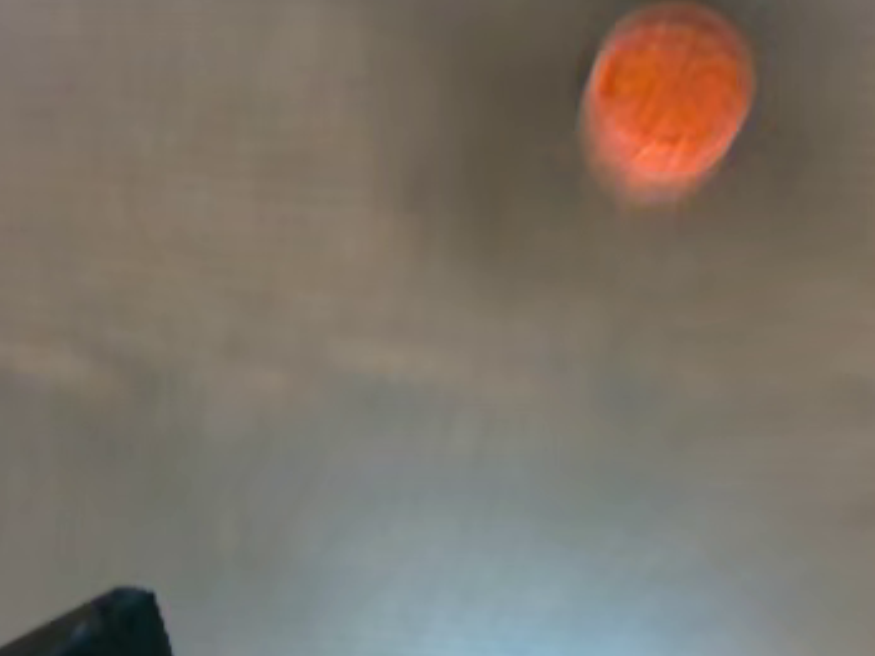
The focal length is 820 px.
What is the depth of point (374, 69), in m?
0.29
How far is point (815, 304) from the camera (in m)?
0.29
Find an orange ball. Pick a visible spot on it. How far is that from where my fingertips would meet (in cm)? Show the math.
Where the fingertips would meet: at (534, 634), depth ≈ 9.5 cm
Orange ball: at (666, 104), depth ≈ 26.8 cm
Forward = object depth - fingertip depth = 26.8 - 9.5 = 17.3 cm
Right of the fingertips ≈ 4.2 cm
Down from the fingertips ≈ -11.2 cm
Total distance = √(forward² + right² + down²) = √(17.3² + 4.2² + (-11.2)²) = 21.0 cm
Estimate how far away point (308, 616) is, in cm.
27.9
